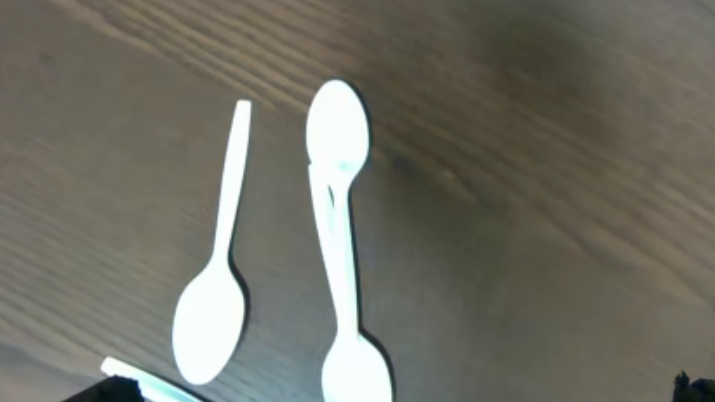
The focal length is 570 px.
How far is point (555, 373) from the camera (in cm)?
33.5
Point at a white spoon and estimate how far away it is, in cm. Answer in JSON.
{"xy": [209, 321], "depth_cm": 32.2}
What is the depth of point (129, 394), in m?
0.092
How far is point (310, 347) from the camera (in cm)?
32.8
